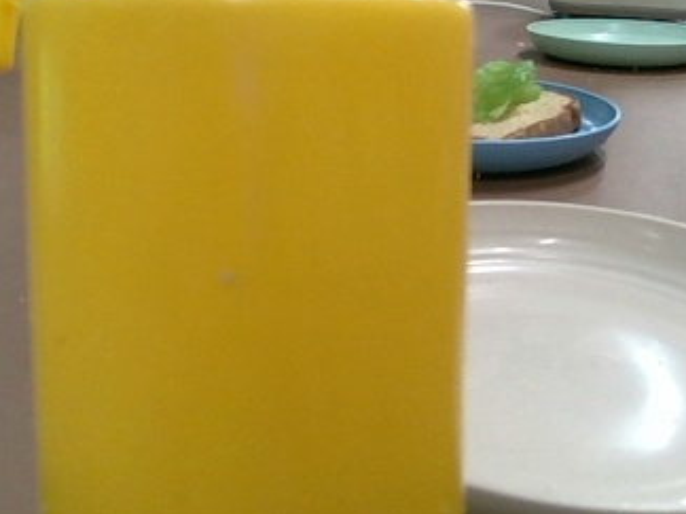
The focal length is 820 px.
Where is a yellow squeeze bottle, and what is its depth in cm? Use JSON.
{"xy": [248, 87], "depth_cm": 6.9}
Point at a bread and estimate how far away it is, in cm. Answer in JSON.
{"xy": [551, 115], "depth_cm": 52.8}
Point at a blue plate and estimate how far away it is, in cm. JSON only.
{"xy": [494, 155], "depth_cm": 46.0}
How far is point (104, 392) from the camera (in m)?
0.08
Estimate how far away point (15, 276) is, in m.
0.35
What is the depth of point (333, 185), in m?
0.07
